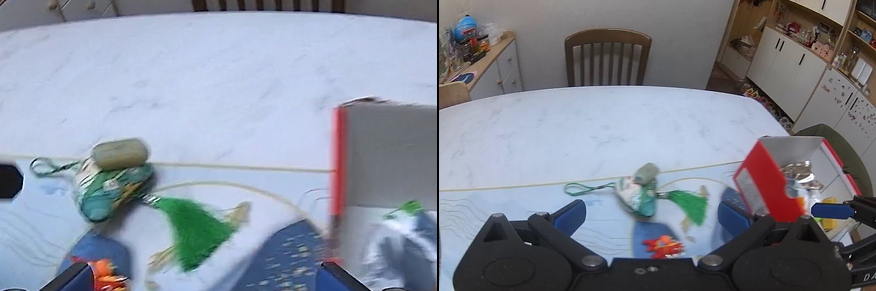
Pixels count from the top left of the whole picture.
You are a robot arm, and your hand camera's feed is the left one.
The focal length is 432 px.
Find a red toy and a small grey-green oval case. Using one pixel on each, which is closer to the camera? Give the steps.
Red toy: at (106, 278), depth ~ 32.8 cm
Small grey-green oval case: at (121, 154), depth ~ 36.7 cm
Compare the depths: 32.8 < 36.7
Closer: red toy
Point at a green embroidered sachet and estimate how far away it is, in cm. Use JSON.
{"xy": [109, 188], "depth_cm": 36.0}
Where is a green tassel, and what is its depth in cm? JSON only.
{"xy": [195, 226], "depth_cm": 36.0}
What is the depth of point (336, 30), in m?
0.532
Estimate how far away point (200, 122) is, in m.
0.452
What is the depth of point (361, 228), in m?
0.330
